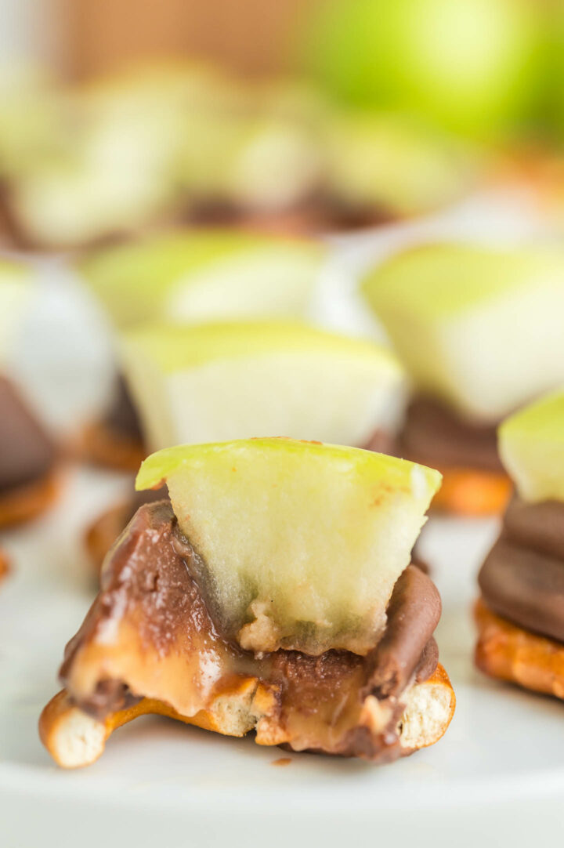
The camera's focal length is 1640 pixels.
**Question:** Checking: how far is the stacked dessert bite located at x=264, y=608 from my camera right now? Give it in millimeters.
**Answer:** 119 mm

**Question:** Quick one: depth of the pretzel located at x=239, y=719? Give it in millimeters.
**Answer:** 118 mm

**Question:** What's the as-the-crow-flies distance from the pretzel located at x=239, y=719 to the stacked dessert bite located at x=264, y=608? Give it in millimeters.
**Answer:** 8 mm

**Question:** Let me know the depth of the green apple slice located at x=296, y=535. Give it in millimeters.
**Answer:** 118 mm

**Question:** What's the depth to the spot at pixel x=407, y=501? Give it in millimeters.
**Answer:** 114 mm

